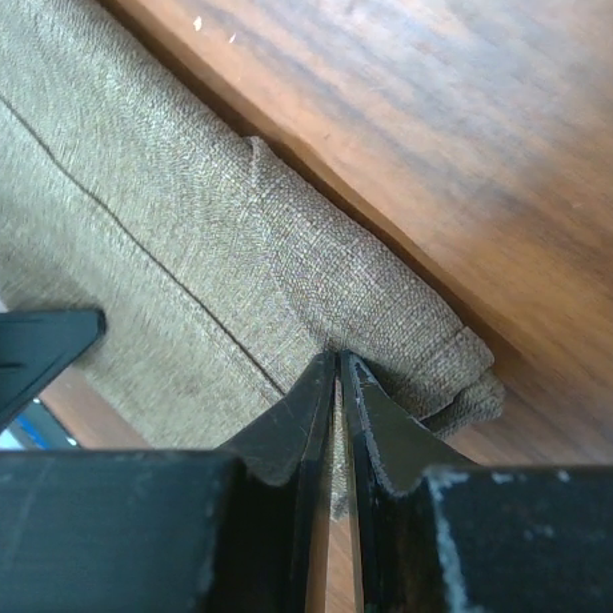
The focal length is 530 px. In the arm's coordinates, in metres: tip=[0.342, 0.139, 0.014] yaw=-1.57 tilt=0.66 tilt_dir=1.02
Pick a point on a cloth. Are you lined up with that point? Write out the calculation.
Cloth: pixel (87, 183)
Where the gripper would land if lowered straight down: (352, 350)
Gap right in the image ≈ -0.107 m
Gap up in the image ≈ 0.033 m
Image right, in the arm's axes = (cos(yaw), sin(yaw)) = (cos(-1.57), sin(-1.57)) = (0.001, -1.000)
Image up, in the arm's axes = (-sin(yaw), cos(yaw)) = (1.000, 0.001)
Move = gap right × image right + gap up × image up = -0.107 × (0.001, -1.000) + 0.033 × (1.000, 0.001) = (0.033, 0.107) m
Target = tip + move = (0.342, 0.139) + (0.033, 0.107) = (0.375, 0.246) m
Distance to move = √(0.033² + 0.107²) = 0.112 m
Lined up (within 0.02 m)? 0.112 ≥ 0.02, so no
